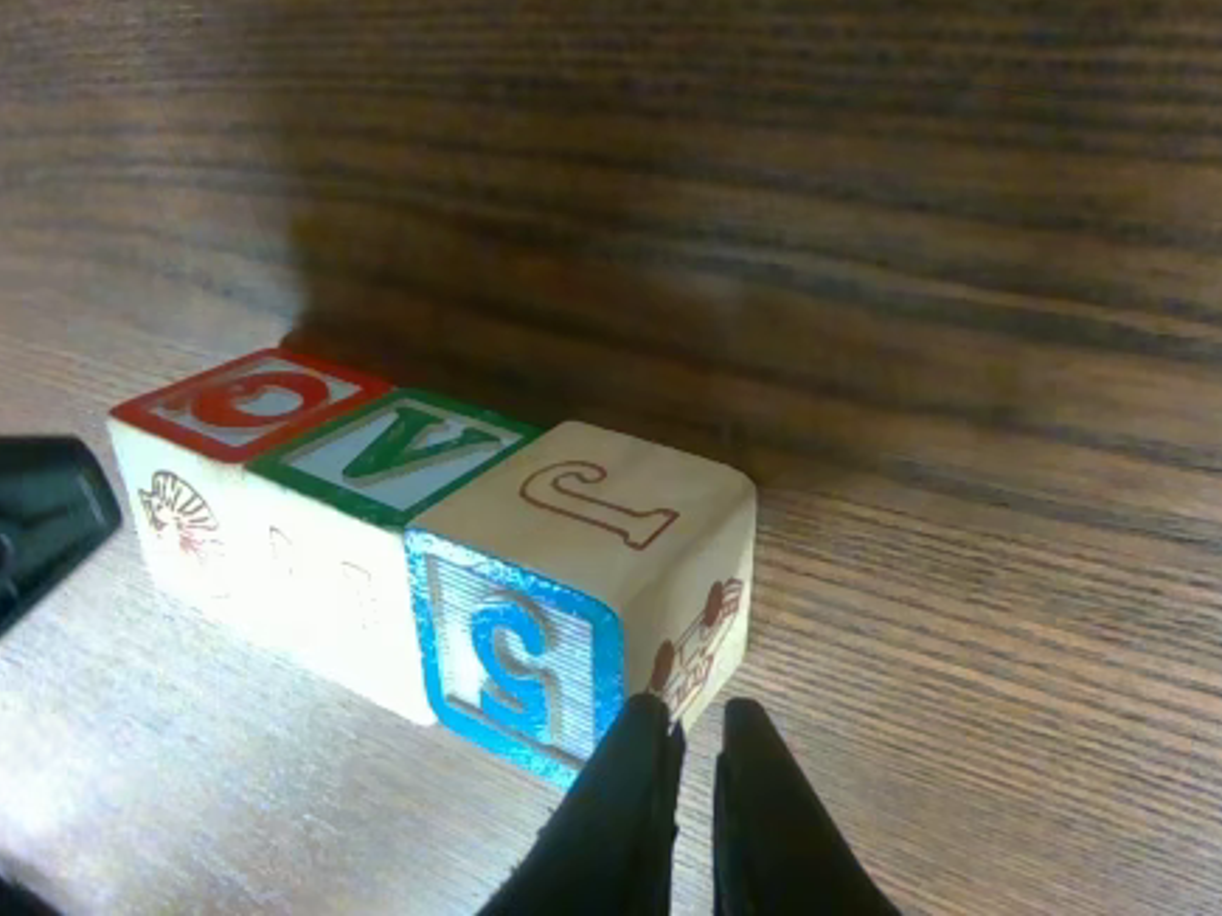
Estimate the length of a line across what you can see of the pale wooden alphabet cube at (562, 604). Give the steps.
True size: about 4.3 cm
Opposite edges: (426, 673), (753, 509)
Size in pixels = sqrt((753 - 426)^2 + (673 - 509)^2) = 366 px
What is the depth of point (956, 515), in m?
0.101
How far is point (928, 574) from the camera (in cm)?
10.6
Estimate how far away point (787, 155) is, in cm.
9.5
